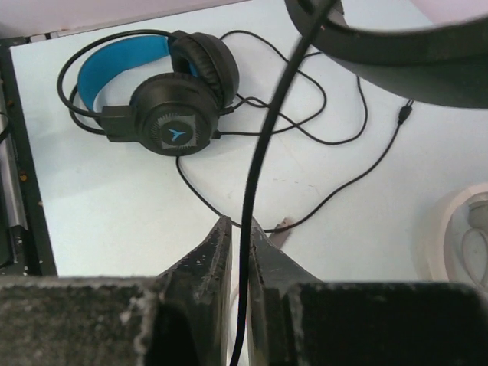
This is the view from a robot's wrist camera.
lateral correction for the blue-banded headphones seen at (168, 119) ... left
the large black ear cup seen at (201, 55) horizontal offset from tool tip (inches) ... 1.6 left
the blue-banded headphones distance from viewpoint (inches) ... 13.7
